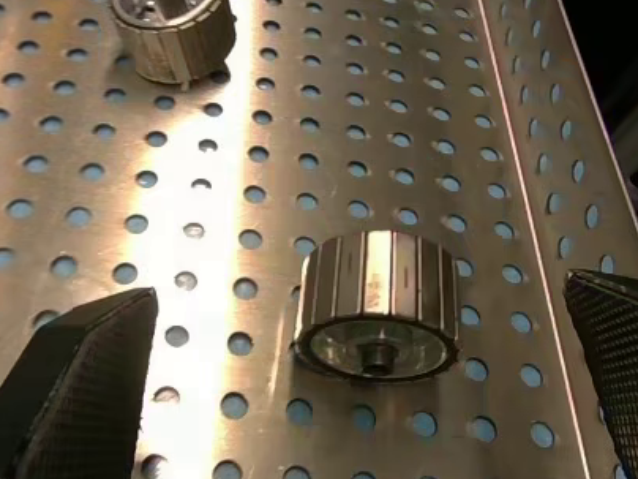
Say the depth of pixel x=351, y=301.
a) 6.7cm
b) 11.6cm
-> b
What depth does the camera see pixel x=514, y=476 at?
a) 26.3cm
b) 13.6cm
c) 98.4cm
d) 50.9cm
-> b
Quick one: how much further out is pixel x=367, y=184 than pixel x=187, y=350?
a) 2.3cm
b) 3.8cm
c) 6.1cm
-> b
